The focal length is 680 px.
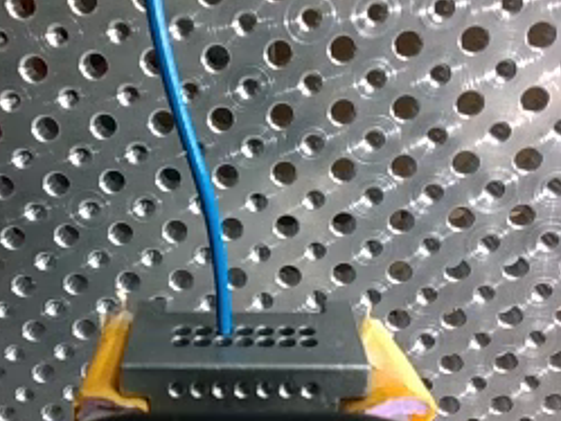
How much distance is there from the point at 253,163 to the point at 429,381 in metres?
0.114

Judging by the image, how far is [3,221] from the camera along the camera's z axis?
0.789 feet

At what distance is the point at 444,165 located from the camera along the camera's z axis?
0.763 feet

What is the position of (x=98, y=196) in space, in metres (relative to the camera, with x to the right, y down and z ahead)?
(-0.065, -0.005, 0.238)

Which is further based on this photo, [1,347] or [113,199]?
[1,347]

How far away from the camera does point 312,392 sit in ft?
0.374

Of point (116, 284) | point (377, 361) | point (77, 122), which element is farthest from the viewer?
point (116, 284)

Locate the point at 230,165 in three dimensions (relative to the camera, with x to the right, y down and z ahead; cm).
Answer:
(-1.7, -1.6, 23.4)

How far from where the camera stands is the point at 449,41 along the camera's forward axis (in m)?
0.218

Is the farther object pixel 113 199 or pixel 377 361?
pixel 113 199

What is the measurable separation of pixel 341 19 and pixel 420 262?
0.293 feet

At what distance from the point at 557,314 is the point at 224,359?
0.183 metres

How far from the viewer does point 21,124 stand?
227 mm

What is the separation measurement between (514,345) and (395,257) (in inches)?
2.33

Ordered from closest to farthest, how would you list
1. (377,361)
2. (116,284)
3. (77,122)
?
1. (377,361)
2. (77,122)
3. (116,284)

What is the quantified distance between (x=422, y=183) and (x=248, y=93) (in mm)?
66

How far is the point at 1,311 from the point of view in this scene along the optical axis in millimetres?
257

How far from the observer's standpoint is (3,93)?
223mm

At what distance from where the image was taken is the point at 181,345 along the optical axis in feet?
0.392

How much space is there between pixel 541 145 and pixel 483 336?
7.7cm

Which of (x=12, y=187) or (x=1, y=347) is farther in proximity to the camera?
(x=1, y=347)

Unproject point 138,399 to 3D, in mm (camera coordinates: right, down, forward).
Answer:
(-24, 32, 113)

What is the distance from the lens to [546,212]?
0.786ft
